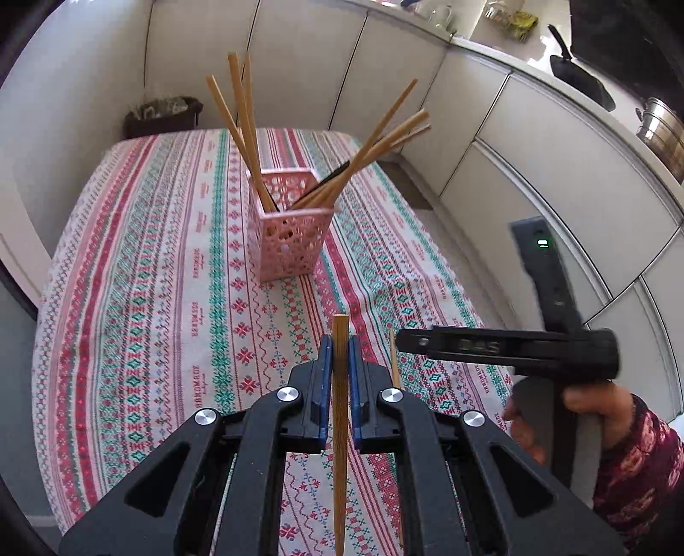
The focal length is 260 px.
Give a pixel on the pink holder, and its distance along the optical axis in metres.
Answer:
(290,227), 0.234 metres

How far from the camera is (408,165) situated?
1210 millimetres

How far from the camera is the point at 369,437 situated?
0.201 feet

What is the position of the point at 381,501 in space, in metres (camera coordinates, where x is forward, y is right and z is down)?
(0.172, 0.035, 0.200)

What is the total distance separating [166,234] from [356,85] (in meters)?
0.985

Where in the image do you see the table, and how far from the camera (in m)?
(141, 265), 0.244 m

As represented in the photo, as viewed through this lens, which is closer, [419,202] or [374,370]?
[374,370]

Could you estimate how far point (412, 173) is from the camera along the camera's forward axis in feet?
3.884

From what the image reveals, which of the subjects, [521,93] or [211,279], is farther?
[521,93]

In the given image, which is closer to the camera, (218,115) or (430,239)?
(430,239)

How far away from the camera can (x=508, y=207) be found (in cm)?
71.9

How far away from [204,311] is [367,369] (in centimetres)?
21.2

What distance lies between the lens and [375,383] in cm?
8.5

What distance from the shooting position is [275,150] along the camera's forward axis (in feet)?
1.512

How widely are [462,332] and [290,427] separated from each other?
0.122 m

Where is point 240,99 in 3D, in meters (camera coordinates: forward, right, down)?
(0.168, -0.083, -0.149)

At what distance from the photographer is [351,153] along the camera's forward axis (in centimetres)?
53.2

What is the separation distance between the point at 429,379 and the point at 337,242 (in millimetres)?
212

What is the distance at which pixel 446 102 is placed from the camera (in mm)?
862
